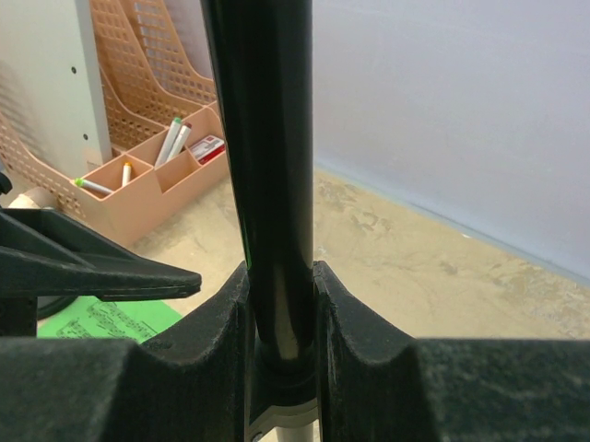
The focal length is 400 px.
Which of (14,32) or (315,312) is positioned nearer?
(315,312)

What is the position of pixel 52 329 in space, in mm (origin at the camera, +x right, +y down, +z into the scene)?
(-277, 124, 446)

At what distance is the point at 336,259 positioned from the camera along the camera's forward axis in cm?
51.4

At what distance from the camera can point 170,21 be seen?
0.698 metres

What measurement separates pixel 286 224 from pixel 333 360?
0.104ft

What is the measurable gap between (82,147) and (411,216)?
0.468m

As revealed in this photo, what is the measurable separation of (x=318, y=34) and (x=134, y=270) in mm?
513

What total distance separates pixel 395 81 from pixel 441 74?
2.44 inches

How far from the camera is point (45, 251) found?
14.6 centimetres

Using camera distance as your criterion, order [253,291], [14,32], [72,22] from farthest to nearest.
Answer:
[14,32], [72,22], [253,291]

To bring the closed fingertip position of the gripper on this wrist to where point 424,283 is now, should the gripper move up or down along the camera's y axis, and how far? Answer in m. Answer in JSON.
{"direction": "down", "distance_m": 0.057}

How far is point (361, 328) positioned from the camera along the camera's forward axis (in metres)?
0.084

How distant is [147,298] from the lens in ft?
0.470

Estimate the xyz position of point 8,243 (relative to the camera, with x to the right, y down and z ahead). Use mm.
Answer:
(-109, 9, 149)

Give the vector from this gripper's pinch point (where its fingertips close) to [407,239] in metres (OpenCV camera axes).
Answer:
(0.154, 0.008, 0.385)

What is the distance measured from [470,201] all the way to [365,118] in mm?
188

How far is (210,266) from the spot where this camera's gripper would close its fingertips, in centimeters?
37.8

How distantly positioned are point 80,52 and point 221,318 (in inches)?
19.93

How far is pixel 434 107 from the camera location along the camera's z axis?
0.514m

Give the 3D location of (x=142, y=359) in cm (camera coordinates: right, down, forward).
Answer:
(-1.5, 1.4, 4.0)

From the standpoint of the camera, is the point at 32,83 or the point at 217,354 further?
the point at 32,83

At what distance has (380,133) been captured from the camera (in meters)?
0.586

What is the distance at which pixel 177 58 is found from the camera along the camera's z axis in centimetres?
73.4

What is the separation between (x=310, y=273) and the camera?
0.109 metres

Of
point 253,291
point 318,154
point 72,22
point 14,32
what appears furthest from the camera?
point 318,154

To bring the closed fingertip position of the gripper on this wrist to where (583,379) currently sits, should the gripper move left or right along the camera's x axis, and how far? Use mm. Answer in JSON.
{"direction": "right", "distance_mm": 27}
